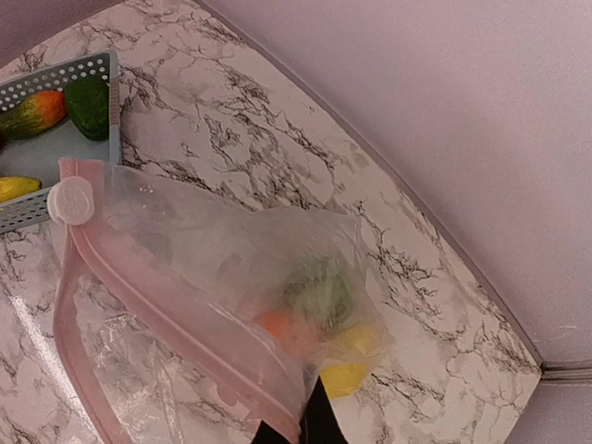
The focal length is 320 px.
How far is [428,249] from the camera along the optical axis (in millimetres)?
436

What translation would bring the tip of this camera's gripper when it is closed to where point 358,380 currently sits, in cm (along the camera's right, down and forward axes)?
(8.3, 14.1, 24.9)

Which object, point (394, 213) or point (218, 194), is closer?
point (218, 194)

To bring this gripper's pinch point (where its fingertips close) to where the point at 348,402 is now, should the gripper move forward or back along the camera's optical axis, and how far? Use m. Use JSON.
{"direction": "forward", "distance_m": 0.245}

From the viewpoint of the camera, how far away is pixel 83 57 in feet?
1.114

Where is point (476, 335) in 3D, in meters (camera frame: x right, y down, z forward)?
(0.285, 0.175, 0.403)

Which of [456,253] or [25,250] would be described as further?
[456,253]

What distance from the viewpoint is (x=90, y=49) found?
44.9cm

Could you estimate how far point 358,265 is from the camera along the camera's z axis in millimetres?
404

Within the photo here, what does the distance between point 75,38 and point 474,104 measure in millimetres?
686

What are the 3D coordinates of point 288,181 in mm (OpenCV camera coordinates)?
(0, -50, 427)

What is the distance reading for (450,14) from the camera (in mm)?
273

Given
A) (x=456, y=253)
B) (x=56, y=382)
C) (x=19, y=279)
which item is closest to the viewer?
(x=56, y=382)

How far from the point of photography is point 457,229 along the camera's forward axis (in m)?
0.450

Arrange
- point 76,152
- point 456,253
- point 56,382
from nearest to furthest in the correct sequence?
point 56,382 < point 76,152 < point 456,253

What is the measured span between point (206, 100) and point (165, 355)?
35.9 cm

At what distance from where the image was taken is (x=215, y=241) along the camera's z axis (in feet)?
1.225

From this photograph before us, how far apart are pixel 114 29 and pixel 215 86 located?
274 mm

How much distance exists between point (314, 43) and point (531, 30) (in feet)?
1.053

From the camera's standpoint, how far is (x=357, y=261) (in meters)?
0.406

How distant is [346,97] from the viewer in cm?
47.4

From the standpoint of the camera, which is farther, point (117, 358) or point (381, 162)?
point (381, 162)

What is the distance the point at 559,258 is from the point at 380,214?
27.2 cm

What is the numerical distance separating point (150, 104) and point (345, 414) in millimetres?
504

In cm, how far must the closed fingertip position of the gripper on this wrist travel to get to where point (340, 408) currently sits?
30.4

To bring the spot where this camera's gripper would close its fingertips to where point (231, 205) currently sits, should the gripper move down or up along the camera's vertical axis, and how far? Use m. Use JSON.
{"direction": "up", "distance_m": 0.069}

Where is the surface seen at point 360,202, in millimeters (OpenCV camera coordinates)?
(100, -24, 439)
